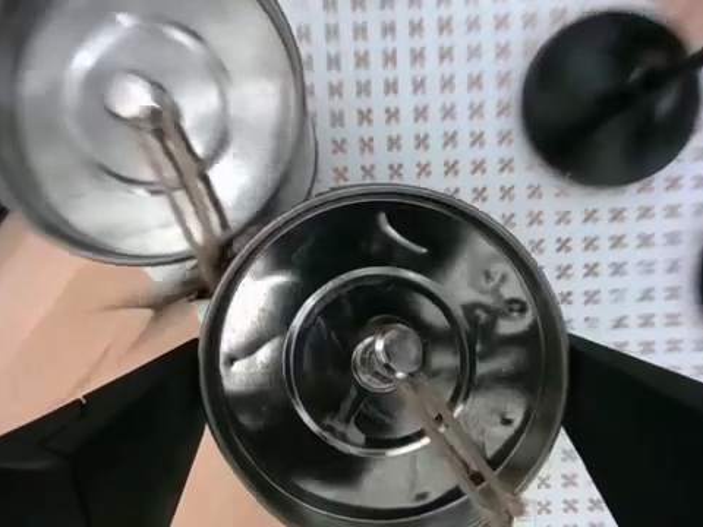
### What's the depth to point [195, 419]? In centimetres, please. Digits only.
9.3

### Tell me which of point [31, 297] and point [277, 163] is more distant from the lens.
point [31, 297]

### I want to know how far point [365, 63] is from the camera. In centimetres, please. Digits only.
18.5

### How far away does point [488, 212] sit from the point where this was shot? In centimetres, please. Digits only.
19.1

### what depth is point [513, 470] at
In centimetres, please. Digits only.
9.5

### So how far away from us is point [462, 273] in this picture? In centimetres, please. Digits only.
9.4

